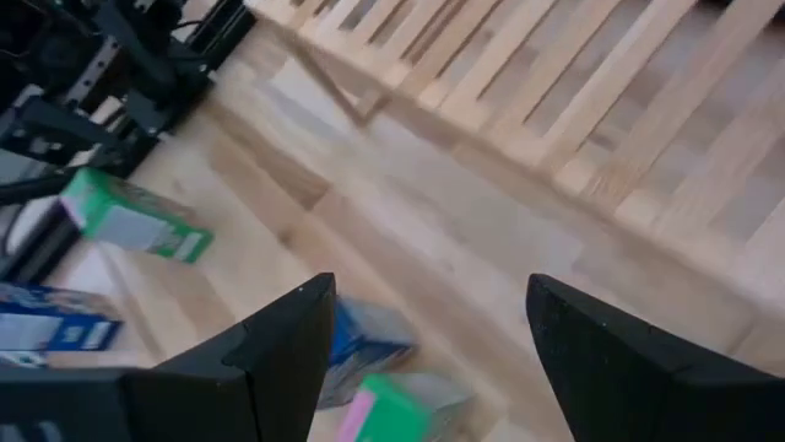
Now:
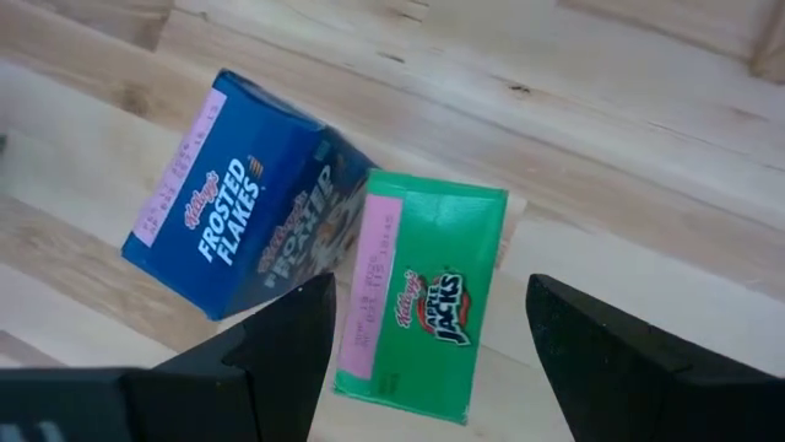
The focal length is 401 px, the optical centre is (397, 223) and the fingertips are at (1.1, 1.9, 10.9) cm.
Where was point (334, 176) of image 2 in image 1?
[361, 354]
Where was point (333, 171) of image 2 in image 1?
[362, 352]
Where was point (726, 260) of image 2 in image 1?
out of view
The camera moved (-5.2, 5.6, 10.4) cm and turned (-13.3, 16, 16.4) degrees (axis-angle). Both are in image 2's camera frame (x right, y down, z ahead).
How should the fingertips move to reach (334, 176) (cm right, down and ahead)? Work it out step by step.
Match in image 1: (361, 354)
Lens distortion: small
Corrected for the turn = (361, 354) rotated by (13.3, -16, -16.4) degrees = (275, 282)
Parallax in y = 282 - 176 = 106 px
Pixels from centre = 282 - 223 = 59 px
Depth = (focal length * move down - pixels from centre * move ahead) / parallax = (401 * 5.6 - 59 * 10.4) / 106 = (2245.6 - 613.6) / 106 = 1632 / 106 = 15.4 cm
Right of the camera = (x - centre x) * depth / focal length = (334 - 397) * 15.4 / 401 = -2.4 cm
Down from the camera = (y - centre y) * depth / focal length = (176 - 223) * 15.4 / 401 = -1.8 cm
From the fingertips = (right, down, depth) - fingertips = (-2.4, -1.8, 15.4) - (1.1, 1.9, 10.9) = (-3.5, -3.7, 4.5) cm
Between the fingers? no
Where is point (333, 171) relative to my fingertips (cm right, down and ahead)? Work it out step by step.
Match in image 1: (362, 352)
Lens distortion: small
Corrected for the turn = (362, 352) rotated by (13.3, -16, -16.4) degrees = (275, 280)
Parallax in y = 280 - 171 = 109 px
Pixels from centre = 280 - 223 = 57 px
Depth = (focal length * move down - pixels from centre * move ahead) / parallax = (401 * 5.6 - 57 * 10.4) / 109 = (2245.6 - 592.8) / 109 = 1652.8 / 109 = 15.2 cm
Right of the camera = (x - centre x) * depth / focal length = (333 - 397) * 15.2 / 401 = -2.4 cm
Down from the camera = (y - centre y) * depth / focal length = (171 - 223) * 15.2 / 401 = -2.0 cm
From the fingertips = (right, down, depth) - fingertips = (-2.4, -2.0, 15.2) - (1.1, 1.9, 10.9) = (-3.5, -3.9, 4.3) cm
Between the fingers? no
